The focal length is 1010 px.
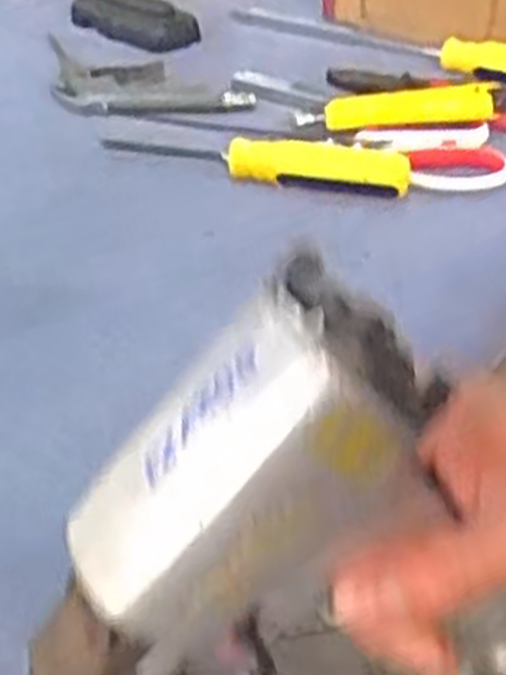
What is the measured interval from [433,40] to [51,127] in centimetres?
31.3

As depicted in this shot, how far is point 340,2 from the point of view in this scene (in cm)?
88.2

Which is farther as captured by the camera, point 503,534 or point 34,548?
point 34,548

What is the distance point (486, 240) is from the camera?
0.625 m

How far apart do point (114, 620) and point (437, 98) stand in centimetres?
56.9

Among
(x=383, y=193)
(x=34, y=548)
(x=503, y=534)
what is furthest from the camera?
(x=383, y=193)

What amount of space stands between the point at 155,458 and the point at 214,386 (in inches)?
0.87

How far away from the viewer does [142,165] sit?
0.664 m

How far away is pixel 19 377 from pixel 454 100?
37.7 centimetres

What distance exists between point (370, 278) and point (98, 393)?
0.588 feet

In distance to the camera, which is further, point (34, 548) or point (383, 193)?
point (383, 193)

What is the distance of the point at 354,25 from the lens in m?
0.874

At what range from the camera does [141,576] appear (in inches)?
9.00

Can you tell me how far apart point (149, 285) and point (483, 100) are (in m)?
0.294

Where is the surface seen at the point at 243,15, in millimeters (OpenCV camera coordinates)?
(-5, -269, 893)

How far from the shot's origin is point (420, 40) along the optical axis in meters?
0.830

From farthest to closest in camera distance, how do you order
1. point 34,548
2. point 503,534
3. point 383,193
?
point 383,193, point 34,548, point 503,534

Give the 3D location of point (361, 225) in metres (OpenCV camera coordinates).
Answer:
(0.067, -0.067, 0.624)

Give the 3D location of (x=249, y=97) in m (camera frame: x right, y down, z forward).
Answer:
(-0.001, -0.170, 0.748)

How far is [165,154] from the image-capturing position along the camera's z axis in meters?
0.675

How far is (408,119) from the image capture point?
28.08 inches

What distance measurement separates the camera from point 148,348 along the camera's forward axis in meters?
0.535
